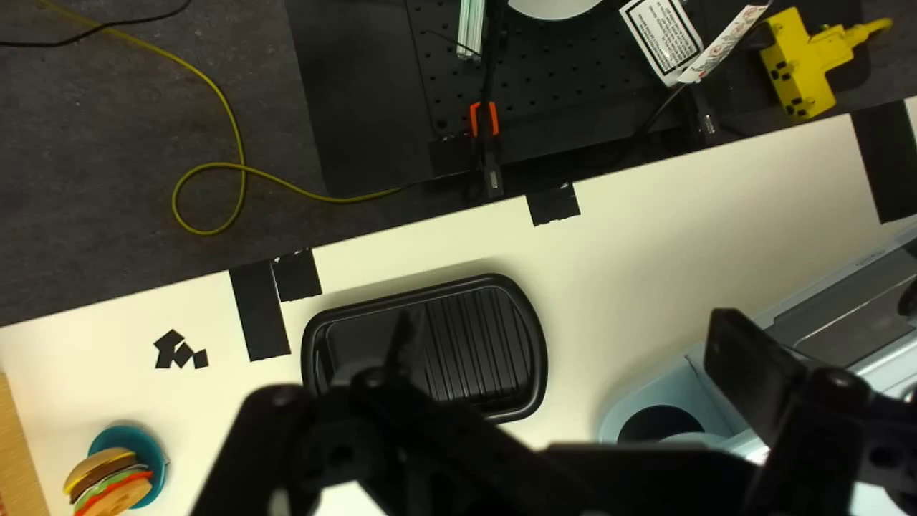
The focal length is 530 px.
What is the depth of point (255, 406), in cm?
10.5
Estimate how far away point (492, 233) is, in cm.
57.1
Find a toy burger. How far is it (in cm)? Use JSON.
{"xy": [108, 484], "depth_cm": 58.1}
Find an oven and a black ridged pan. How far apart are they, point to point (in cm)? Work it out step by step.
Oven: pixel (673, 390), depth: about 53.8 cm
Black ridged pan: pixel (539, 337), depth: about 55.2 cm
Gap across the image: about 14.4 cm
Depth gap = 55.2 - 53.8 = 1.4 cm
Distance = sqrt(gap across the image^2 + depth gap^2) = sqrt(14.4^2 + 1.4^2) = 14.5 cm
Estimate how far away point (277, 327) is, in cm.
61.1
